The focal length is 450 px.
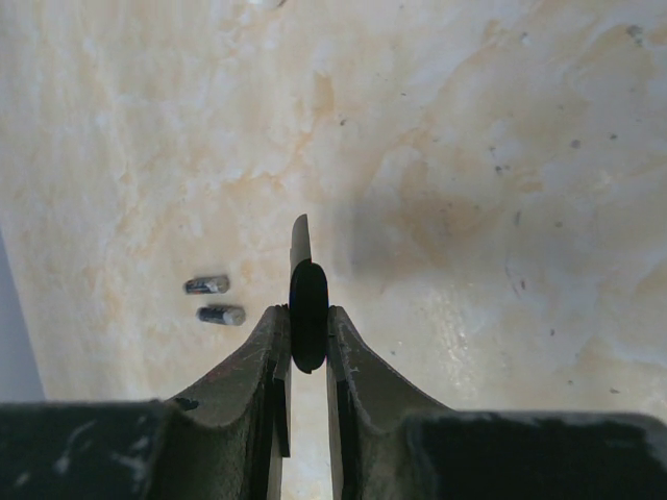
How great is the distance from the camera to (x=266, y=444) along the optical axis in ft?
0.229

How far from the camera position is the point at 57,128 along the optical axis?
0.431 m

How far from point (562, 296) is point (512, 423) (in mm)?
135

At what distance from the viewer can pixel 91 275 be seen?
0.440 meters

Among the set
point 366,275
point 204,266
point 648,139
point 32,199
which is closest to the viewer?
point 648,139

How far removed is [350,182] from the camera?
0.203m

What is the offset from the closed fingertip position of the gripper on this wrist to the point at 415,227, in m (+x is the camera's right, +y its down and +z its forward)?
(0.041, -0.031, 0.037)

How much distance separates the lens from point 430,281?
0.185 meters

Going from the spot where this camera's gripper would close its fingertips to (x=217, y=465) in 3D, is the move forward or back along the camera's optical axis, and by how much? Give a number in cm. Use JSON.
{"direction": "back", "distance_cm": 10.1}

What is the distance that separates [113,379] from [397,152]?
407mm

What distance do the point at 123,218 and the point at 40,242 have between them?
25.0cm

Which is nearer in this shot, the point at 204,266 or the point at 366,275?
the point at 366,275

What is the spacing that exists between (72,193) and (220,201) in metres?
0.249

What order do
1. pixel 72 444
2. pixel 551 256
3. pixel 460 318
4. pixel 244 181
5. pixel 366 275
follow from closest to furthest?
pixel 72 444
pixel 551 256
pixel 460 318
pixel 366 275
pixel 244 181

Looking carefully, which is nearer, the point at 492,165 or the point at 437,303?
the point at 492,165

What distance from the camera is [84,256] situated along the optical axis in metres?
0.442

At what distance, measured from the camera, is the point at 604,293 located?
143 millimetres

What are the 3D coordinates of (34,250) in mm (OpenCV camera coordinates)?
(-378, 1, 555)

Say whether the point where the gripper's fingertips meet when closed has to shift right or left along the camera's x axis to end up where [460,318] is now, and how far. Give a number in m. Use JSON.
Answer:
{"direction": "right", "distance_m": 0.058}

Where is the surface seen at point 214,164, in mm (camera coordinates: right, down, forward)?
(-72, -52, 270)

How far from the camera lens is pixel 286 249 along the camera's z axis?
0.240 metres

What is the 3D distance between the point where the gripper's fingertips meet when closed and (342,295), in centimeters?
7.1

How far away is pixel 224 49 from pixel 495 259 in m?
0.182

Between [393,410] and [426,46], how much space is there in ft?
0.468

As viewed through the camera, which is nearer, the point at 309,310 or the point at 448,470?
the point at 448,470

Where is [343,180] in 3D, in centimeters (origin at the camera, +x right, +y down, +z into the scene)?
(0.4, -3.1, 20.6)

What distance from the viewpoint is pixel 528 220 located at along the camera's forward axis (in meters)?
0.155
